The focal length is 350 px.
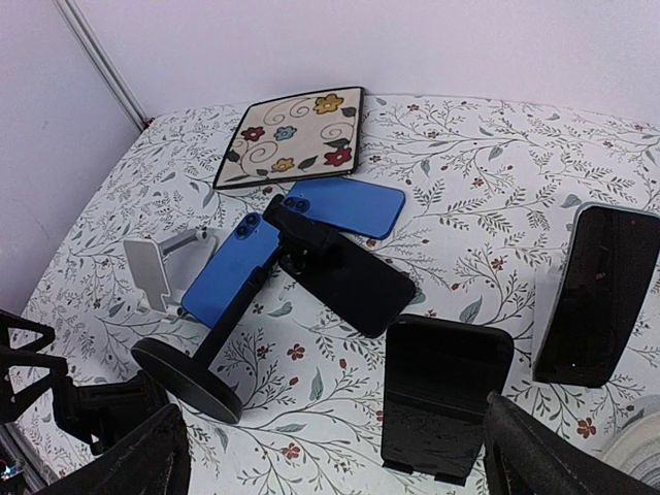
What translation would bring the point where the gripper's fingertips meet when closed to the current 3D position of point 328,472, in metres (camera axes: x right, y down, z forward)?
(-0.004, 0.139, 0.162)

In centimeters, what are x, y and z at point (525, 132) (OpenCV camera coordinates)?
(26.7, -15.6, 41.7)

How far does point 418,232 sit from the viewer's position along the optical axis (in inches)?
14.63

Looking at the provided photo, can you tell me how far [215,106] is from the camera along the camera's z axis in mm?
671

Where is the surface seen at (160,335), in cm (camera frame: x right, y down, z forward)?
(-20.5, 10.8, 37.8)

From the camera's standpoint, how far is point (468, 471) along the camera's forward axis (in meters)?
0.207

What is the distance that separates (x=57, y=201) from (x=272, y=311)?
0.605 metres

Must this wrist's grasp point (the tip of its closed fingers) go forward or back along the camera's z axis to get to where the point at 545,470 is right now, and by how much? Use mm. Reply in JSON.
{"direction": "back", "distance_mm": 33}

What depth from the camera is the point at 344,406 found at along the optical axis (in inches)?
11.28

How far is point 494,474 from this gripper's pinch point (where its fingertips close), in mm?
53

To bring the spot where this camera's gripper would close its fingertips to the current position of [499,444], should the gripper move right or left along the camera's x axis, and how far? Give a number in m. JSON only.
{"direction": "right", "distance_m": 0.048}

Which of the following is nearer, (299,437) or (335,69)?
(299,437)

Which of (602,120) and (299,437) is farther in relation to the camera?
(602,120)

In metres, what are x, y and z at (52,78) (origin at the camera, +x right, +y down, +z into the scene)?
(-0.589, -0.352, 0.520)

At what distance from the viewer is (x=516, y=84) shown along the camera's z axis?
43.8 centimetres

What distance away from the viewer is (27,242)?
0.539m

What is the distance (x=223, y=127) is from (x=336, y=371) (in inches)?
19.53

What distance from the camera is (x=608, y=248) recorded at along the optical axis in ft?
0.591

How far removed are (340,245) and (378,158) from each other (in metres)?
0.147

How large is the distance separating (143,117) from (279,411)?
30.86 inches

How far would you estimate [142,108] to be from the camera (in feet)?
2.431

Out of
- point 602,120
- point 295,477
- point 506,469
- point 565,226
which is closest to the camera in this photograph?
point 506,469

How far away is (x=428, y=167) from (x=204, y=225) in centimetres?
30.7

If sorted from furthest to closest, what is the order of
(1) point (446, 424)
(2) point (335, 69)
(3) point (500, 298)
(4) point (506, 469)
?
(2) point (335, 69) → (3) point (500, 298) → (1) point (446, 424) → (4) point (506, 469)

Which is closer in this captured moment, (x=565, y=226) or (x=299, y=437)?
(x=299, y=437)

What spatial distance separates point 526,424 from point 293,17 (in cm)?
57.2

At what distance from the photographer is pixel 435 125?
0.466 m
